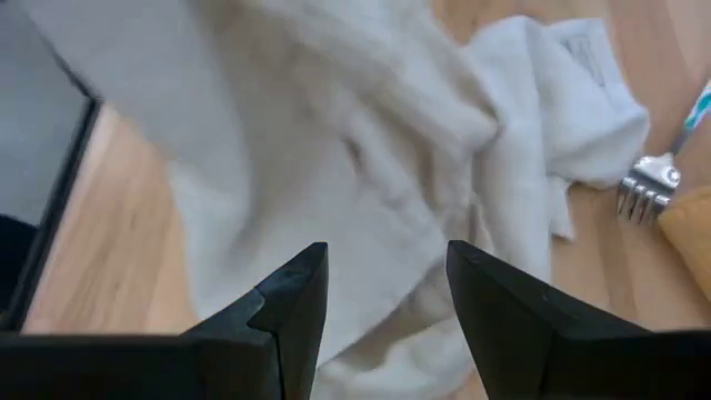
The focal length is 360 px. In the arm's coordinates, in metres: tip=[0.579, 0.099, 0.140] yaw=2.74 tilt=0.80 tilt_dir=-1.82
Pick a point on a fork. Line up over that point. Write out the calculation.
Fork: pixel (650, 182)
Going straight down, the gripper lands at: (402, 316)
Gap right in the image ≈ 0.172 m
Gap up in the image ≈ 0.084 m
Image right, in the arm's axes = (cos(yaw), sin(yaw)) = (cos(2.74), sin(2.74)) = (-0.920, 0.391)
Image up, in the arm's axes = (-sin(yaw), cos(yaw)) = (-0.391, -0.920)
Move = gap right × image right + gap up × image up = 0.172 × (-0.920, 0.391) + 0.084 × (-0.391, -0.920) = (-0.191, -0.010) m
New position = tip + move = (0.579, 0.099) + (-0.191, -0.010) = (0.388, 0.089) m
Length of the move = √((-0.191)² + (-0.010)²) = 0.191 m
Lined up before moving (within 0.02 m)? 0.191 ≥ 0.02, so no
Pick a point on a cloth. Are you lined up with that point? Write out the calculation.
Cloth: pixel (393, 150)
Going straight down, the gripper lands at: (402, 316)
Gap right in the image ≈ 0.001 m
Gap up in the image ≈ 0.069 m
Image right, in the arm's axes = (cos(yaw), sin(yaw)) = (cos(2.74), sin(2.74)) = (-0.920, 0.391)
Image up, in the arm's axes = (-sin(yaw), cos(yaw)) = (-0.391, -0.920)
Move = gap right × image right + gap up × image up = 0.001 × (-0.920, 0.391) + 0.069 × (-0.391, -0.920) = (-0.028, -0.063) m
New position = tip + move = (0.579, 0.099) + (-0.028, -0.063) = (0.551, 0.036) m
Length of the move = √((-0.028)² + (-0.063)²) = 0.069 m
Lined up (within 0.02 m)? 0.069 ≥ 0.02, so no
